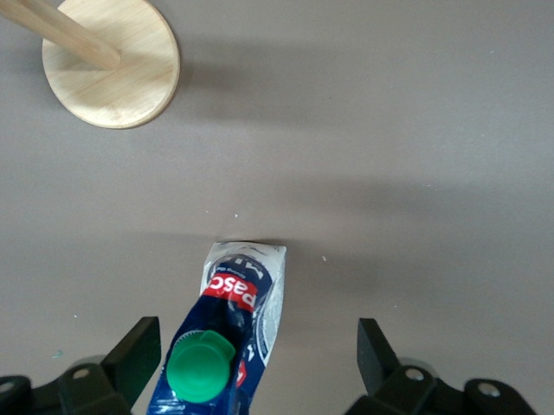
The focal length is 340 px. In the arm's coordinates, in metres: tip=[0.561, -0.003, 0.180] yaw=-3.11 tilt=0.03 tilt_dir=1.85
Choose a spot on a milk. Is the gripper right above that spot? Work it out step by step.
Milk: at (227, 332)
Going straight down, the gripper lands at: (261, 309)
Offset right in the picture ≈ -0.016 m
Offset up in the picture ≈ 0.000 m
Picture right, in the arm's axes = (cos(yaw), sin(yaw)) = (cos(-3.11), sin(-3.11)) = (-1.000, -0.032)
Picture up, in the arm's axes = (-sin(yaw), cos(yaw)) = (0.032, -1.000)
Move = offset right * picture right + offset up * picture up = -0.016 * (-1.000, -0.032) + 0.000 * (0.032, -1.000) = (0.016, 0.001) m
New position = tip + move = (0.561, -0.003) + (0.016, 0.001) = (0.577, -0.002) m
Length of the move = sqrt(0.016^2 + 0.001^2) = 0.016 m
Lined up (within 0.02 m)? 0.016 < 0.02, so yes
